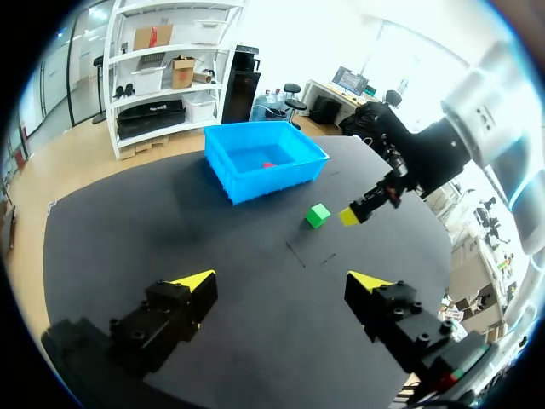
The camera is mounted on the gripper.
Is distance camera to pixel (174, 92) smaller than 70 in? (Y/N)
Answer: Y
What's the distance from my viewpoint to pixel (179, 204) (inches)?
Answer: 10.8 in
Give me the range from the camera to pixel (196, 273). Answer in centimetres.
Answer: 21.5 cm
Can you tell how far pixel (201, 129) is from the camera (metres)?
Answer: 1.708 m
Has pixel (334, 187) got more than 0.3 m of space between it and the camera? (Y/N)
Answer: Y
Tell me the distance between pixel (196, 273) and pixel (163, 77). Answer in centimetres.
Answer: 170.9 cm
